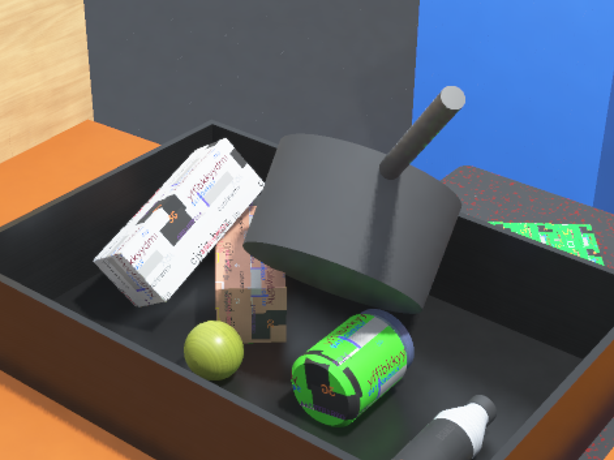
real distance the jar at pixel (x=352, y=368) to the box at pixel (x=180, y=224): 0.28 m.
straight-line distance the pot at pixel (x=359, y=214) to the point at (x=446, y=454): 0.24 m.
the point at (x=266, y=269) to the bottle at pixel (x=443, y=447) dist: 0.31 m.
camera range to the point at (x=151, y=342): 1.29 m.
